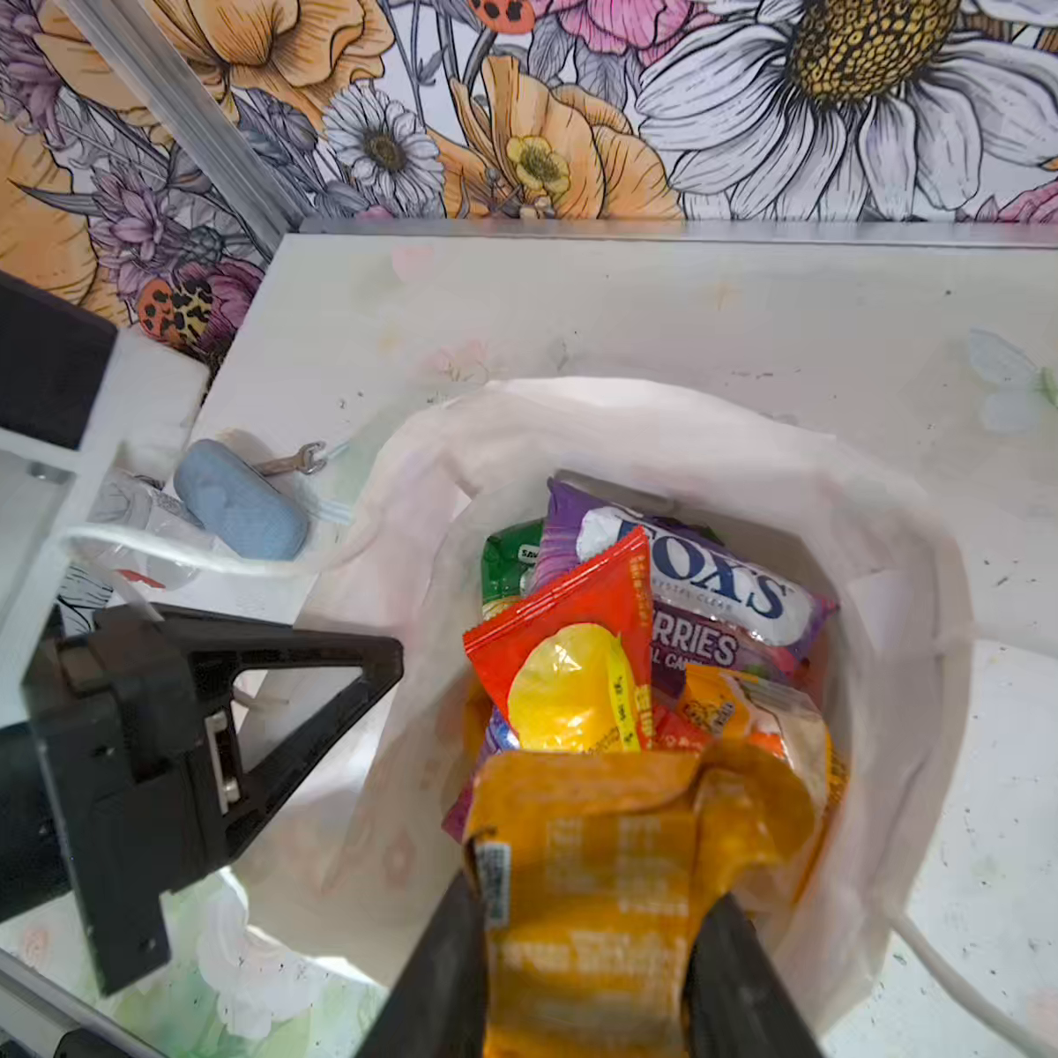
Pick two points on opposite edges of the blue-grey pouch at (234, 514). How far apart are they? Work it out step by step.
Physical span ~ 6.4 cm
Opposite edges: (217, 537), (262, 477)
Apparent span = sqrt((262 - 217)**2 + (537 - 477)**2) = 75 px
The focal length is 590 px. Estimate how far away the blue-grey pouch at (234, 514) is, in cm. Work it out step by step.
Depth = focal length * physical span / apparent span = 590 * 6.4 / 75 = 50.3 cm
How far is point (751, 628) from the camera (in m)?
0.23
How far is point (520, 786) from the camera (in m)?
0.08
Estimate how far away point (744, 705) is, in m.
0.20
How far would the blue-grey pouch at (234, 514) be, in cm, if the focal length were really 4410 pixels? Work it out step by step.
Depth = focal length * physical span / apparent span = 4410 * 6.4 / 75 = 376.3 cm
